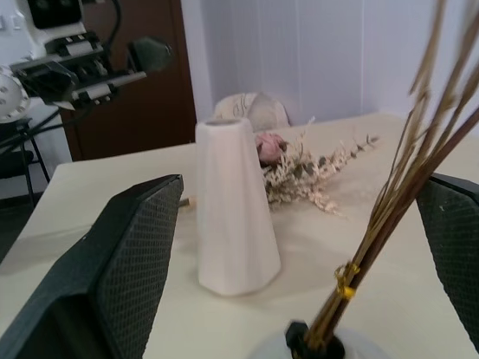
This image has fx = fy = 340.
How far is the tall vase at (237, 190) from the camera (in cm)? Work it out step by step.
Actual size ≈ 15.0 cm
Opposite edges: (236, 120), (239, 294)
Size in the image = sqrt((239 - 236)^2 + (294 - 120)^2) = 174 px
Depth = focal length * actual size / size in the image = 340 * 15.0 / 174 = 29.3 cm
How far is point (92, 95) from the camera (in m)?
0.269
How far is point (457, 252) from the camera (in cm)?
7.8
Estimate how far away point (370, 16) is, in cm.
90.4
